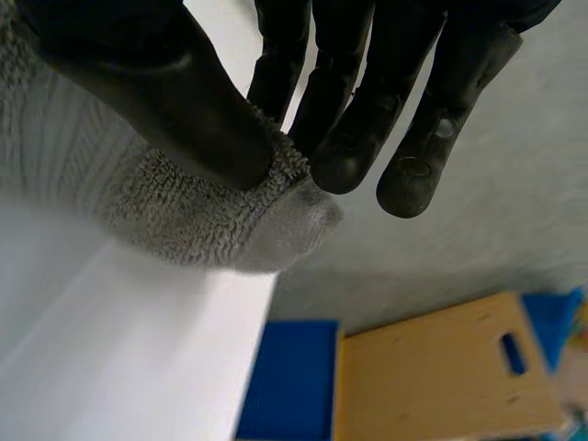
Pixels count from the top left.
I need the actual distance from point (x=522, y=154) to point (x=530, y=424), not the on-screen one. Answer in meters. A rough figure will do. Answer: 0.45m
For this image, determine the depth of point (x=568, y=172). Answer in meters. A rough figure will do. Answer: 0.63m
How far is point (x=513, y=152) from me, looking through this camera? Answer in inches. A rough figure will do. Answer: 25in
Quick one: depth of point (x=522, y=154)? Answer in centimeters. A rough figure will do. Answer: 62cm
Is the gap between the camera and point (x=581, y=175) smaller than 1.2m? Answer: Yes
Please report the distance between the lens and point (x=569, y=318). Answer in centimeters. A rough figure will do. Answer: 72cm
